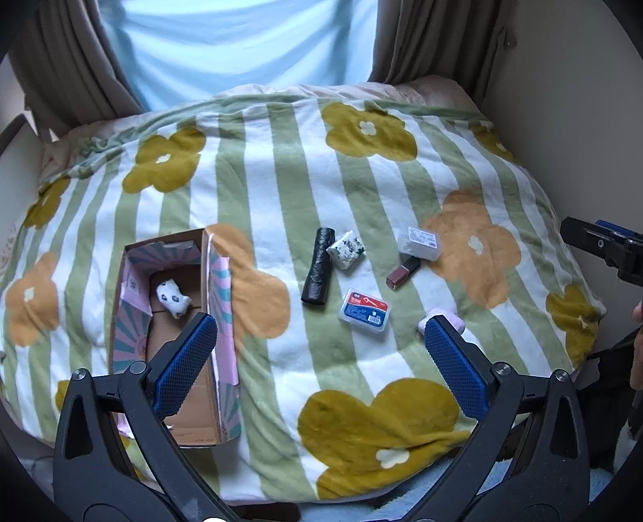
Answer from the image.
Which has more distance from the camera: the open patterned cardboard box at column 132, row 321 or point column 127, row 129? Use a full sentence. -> In this photo, of point column 127, row 129 and the open patterned cardboard box at column 132, row 321, the more distant one is point column 127, row 129.
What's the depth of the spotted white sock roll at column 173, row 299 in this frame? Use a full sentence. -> In camera coordinates, the spotted white sock roll at column 173, row 299 has a depth of 35.9 centimetres.
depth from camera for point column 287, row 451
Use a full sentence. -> The z-distance from the camera to point column 287, row 451 is 26.1 centimetres.
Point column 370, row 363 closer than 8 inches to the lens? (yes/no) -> No
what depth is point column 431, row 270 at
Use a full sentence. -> From the lens, point column 431, row 270 is about 45.9 centimetres away.
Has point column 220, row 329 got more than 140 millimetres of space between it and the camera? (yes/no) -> Yes
